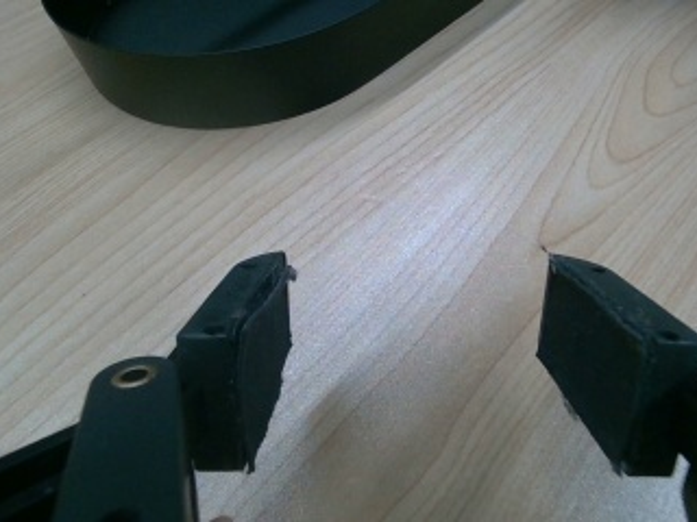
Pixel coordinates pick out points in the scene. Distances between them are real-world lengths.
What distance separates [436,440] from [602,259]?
0.073 metres

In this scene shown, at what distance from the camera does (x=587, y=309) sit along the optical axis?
8.0cm

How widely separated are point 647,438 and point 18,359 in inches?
6.07

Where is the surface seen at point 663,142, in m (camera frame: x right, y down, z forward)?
(0.110, -0.042, 0.160)

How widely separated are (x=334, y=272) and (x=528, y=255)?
59 millimetres

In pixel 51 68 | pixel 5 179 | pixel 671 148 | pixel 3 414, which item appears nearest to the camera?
pixel 3 414

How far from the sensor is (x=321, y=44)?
0.168 meters

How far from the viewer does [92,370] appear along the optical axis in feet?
0.437

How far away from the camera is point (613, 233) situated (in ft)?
0.463

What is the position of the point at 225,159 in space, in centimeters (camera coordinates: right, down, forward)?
(-4.5, -3.7, 17.5)

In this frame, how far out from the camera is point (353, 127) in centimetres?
17.8

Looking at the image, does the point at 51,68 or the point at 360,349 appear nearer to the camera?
the point at 360,349

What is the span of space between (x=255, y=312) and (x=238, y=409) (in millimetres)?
16

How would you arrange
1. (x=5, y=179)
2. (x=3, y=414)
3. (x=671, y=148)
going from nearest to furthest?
(x=3, y=414), (x=671, y=148), (x=5, y=179)

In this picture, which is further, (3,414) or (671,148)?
(671,148)

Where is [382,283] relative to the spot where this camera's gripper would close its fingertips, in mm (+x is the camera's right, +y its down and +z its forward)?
(-5, -1, 27)

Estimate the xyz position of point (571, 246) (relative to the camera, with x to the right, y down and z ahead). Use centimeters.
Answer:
(6.8, -0.4, 14.0)

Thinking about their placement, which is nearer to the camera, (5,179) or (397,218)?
(397,218)

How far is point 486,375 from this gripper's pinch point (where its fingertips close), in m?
0.032

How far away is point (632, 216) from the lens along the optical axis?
14.4cm

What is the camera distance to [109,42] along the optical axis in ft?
0.723

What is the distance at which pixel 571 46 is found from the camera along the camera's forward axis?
193 mm

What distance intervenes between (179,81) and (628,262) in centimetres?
15.9

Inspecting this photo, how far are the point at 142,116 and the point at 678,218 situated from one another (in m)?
0.195

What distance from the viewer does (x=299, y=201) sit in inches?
6.32

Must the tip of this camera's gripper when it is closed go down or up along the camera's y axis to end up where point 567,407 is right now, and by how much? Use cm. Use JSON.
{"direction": "down", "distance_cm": 2.9}

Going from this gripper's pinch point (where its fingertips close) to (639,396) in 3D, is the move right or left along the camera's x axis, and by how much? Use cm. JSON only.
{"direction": "right", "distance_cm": 2.8}
